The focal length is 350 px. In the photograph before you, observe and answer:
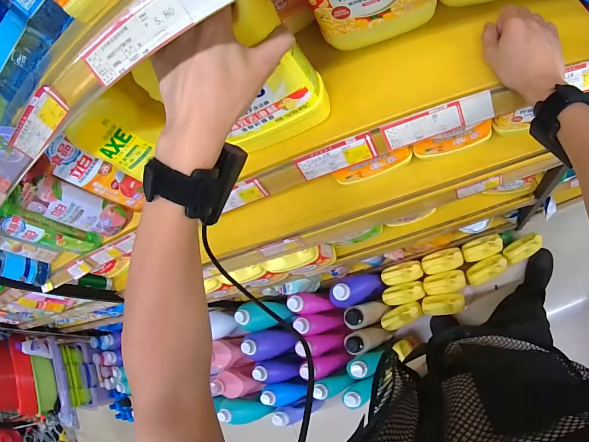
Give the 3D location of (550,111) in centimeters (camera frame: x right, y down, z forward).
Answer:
(22.6, -9.9, 24.4)

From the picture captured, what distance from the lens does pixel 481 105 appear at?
1.079ft

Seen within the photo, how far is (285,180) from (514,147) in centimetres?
50.0

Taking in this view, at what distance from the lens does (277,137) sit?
396 millimetres

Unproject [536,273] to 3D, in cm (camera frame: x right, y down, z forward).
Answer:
(90.1, 21.9, 109.8)

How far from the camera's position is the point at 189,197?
0.244 meters

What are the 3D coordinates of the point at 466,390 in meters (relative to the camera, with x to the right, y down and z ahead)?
(0.157, 0.172, 0.287)

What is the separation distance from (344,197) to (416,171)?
14.3 centimetres

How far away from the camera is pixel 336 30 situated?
368mm

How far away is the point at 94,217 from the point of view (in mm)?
487

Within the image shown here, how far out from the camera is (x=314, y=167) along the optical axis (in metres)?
0.413

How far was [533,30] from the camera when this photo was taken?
264mm

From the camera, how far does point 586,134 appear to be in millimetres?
207

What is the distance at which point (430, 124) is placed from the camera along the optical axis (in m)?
0.356
